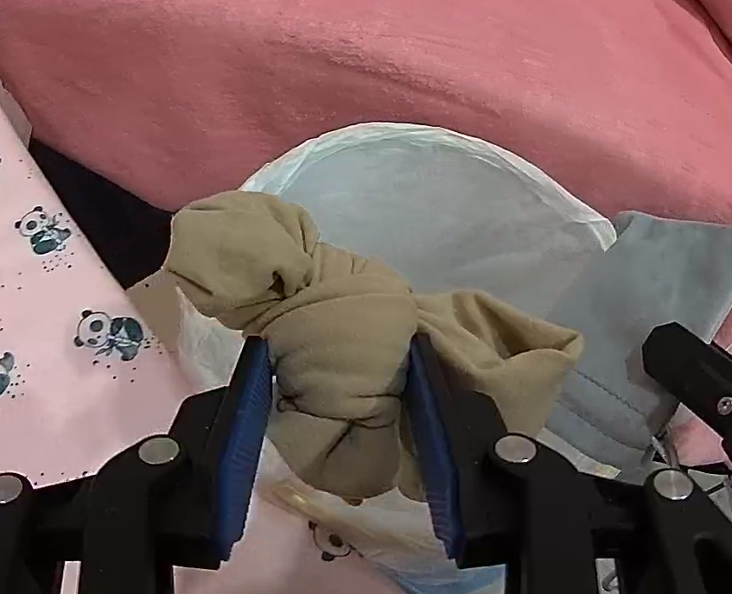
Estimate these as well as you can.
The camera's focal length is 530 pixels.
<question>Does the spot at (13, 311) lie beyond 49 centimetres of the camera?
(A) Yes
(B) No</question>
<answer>B</answer>
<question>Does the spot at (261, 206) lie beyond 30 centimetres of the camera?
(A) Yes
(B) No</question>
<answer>B</answer>
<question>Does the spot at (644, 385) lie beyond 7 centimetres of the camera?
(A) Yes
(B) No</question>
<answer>A</answer>
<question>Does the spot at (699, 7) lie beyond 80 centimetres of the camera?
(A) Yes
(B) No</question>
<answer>B</answer>
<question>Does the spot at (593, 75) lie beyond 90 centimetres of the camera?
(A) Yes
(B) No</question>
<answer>B</answer>
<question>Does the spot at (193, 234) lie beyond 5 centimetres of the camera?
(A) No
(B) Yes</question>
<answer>B</answer>
